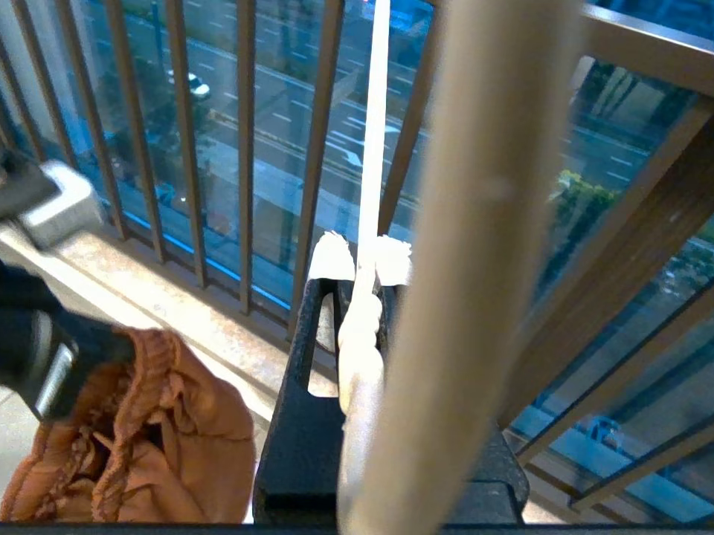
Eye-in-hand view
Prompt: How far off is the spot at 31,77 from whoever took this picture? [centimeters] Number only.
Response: 100.1

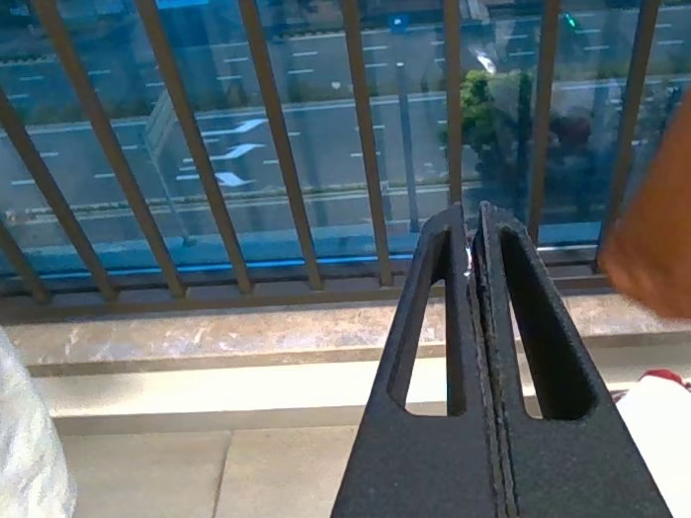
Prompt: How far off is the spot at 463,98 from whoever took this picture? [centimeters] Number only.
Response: 94.6

